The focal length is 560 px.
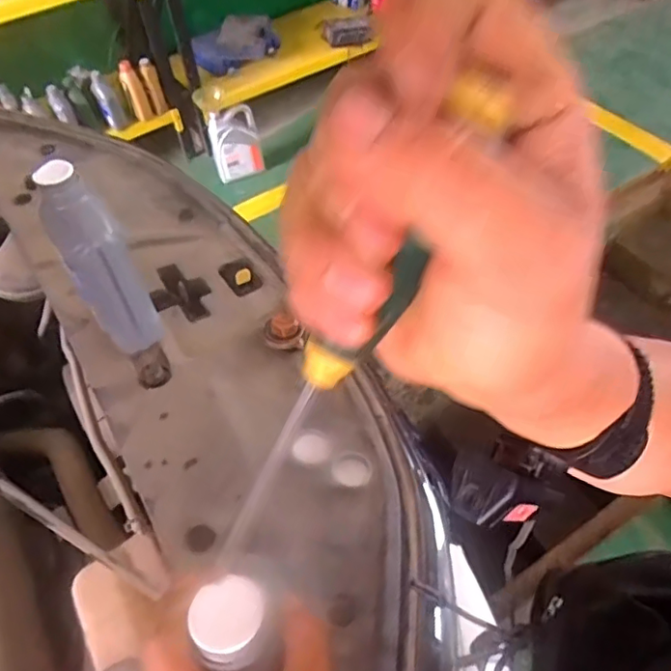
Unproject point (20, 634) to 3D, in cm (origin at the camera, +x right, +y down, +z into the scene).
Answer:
(-31.1, 29.6, 55.8)

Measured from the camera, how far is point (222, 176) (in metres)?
2.333

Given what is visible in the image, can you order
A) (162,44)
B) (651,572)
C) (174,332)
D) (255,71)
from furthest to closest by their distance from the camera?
(255,71), (162,44), (174,332), (651,572)

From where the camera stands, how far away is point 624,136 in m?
2.167

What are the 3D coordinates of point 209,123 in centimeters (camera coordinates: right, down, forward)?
(-48.1, -81.4, 215.7)

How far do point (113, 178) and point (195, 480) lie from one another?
58.2 cm

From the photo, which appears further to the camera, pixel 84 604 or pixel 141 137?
pixel 141 137

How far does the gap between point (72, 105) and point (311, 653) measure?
2.290 metres

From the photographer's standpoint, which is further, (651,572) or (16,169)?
(16,169)

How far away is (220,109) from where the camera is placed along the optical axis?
214.9 cm

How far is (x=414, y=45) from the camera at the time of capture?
131mm

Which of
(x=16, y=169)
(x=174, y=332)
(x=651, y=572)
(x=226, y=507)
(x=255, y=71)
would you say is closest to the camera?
(x=651, y=572)

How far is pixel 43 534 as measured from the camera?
0.697 metres

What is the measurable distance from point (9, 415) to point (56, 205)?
0.476 metres

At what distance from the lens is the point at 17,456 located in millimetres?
868

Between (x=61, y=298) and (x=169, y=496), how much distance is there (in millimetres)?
331

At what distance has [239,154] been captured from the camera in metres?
2.252

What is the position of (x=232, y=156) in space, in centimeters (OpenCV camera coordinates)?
(-41.5, -71.7, 225.7)

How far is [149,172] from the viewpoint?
2.970 feet

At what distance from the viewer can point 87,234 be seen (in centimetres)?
55.7

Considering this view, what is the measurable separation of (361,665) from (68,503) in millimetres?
431

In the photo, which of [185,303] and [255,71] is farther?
[255,71]
